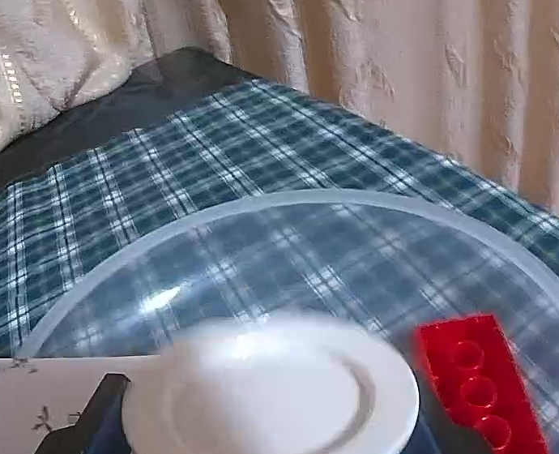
<question>From the camera, how far is the white lid near column 276, row 428? Measure in cm. Reply in plain English.</question>
<answer>It's 9.6 cm away.</answer>
<question>Range to the surface at column 285, row 408? Measure in cm. Reply in plain English.</question>
<answer>I'd estimate 10.0 cm.</answer>
<question>Range to the surface at column 28, row 10? Measure in cm. Reply in plain English.</question>
<answer>About 43.2 cm from the camera.</answer>
